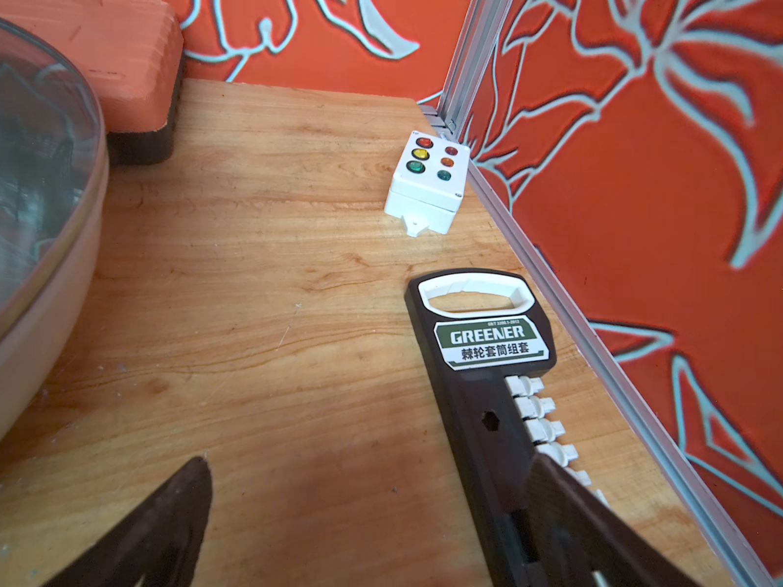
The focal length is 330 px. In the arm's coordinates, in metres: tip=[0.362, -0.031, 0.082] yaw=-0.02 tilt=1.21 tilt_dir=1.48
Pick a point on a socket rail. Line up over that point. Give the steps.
Socket rail: at (491, 351)
Where the gripper would land: (343, 518)
Offset right in the image ~ 0.082 m
Offset up in the image ~ 0.080 m
Image right, in the arm's axes = (cos(yaw), sin(yaw)) = (cos(-0.02), sin(-0.02)) = (1.000, -0.020)
Image up, in the arm's axes = (-sin(yaw), cos(yaw)) = (0.020, 1.000)
Move = offset right * image right + offset up * image up = 0.082 * (1.000, -0.020) + 0.080 * (0.020, 1.000) = (0.084, 0.078) m
Target = tip + move = (0.362, -0.031) + (0.084, 0.078) = (0.446, 0.047) m
Length of the move = sqrt(0.084**2 + 0.078**2) = 0.115 m
Already lined up (within 0.02 m)? 0.115 >= 0.02, so no
